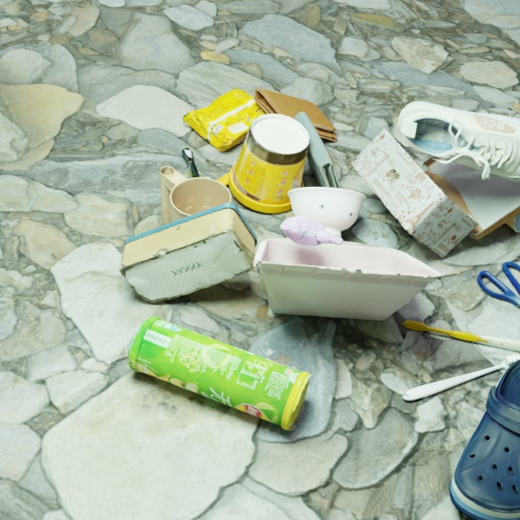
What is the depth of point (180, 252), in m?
1.05
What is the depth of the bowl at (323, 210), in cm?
122.2
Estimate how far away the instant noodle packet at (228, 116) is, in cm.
140.3
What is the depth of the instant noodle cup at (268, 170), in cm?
126.4
